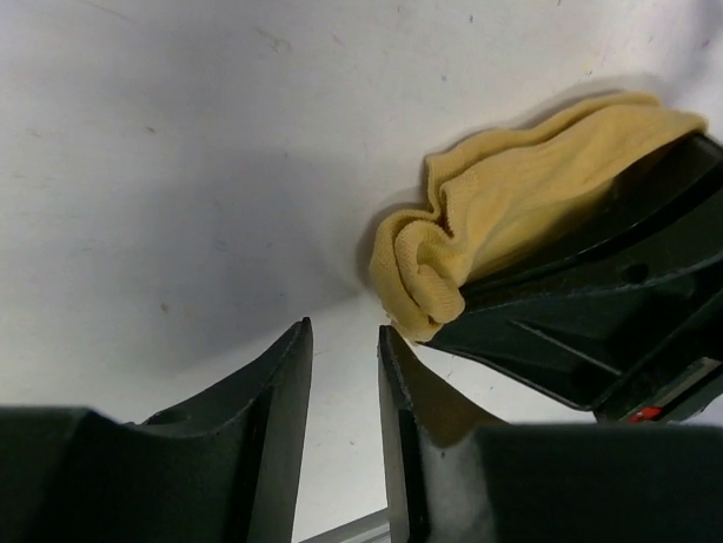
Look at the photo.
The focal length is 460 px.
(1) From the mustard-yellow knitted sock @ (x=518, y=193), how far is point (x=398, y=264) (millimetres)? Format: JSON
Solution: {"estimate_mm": 50}
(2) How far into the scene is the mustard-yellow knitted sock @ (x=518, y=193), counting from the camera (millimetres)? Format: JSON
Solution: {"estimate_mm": 162}
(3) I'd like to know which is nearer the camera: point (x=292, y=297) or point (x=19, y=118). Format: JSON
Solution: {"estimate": "point (x=19, y=118)"}
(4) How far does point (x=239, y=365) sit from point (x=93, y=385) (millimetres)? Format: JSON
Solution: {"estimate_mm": 44}
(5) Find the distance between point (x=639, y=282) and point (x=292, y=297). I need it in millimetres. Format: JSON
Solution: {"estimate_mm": 117}
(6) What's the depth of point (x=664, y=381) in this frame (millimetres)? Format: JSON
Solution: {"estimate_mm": 165}
